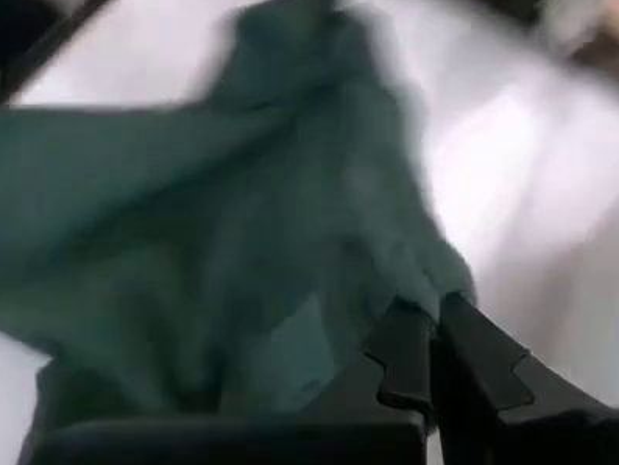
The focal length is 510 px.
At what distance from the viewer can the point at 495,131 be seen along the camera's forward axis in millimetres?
527

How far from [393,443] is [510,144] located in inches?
21.44

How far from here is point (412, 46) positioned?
21.91 inches

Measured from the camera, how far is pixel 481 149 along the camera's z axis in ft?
1.699

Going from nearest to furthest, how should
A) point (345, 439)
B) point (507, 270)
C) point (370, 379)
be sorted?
point (345, 439) → point (370, 379) → point (507, 270)

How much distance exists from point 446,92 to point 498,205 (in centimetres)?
13.9

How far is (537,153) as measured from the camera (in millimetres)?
522

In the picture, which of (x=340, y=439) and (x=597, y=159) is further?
(x=597, y=159)

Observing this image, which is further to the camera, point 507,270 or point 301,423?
point 507,270

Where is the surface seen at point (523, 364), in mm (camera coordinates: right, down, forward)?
(30, 19, 68)

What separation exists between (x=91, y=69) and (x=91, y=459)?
0.532 meters

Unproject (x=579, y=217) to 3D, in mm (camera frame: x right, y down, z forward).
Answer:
(283, -15, 500)

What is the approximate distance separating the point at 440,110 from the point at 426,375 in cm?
50.1

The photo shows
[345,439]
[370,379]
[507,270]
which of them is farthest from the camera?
[507,270]

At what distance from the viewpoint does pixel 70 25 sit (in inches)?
20.39

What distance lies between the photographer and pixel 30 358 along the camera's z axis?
410 mm

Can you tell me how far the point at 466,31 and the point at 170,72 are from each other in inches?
13.17

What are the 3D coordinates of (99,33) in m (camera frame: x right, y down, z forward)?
(-0.204, -0.195, 0.519)

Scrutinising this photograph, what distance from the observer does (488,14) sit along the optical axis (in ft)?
1.888

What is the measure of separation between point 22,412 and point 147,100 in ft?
0.925

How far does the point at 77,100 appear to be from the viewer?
1.608 feet

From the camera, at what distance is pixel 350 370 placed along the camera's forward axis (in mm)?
69
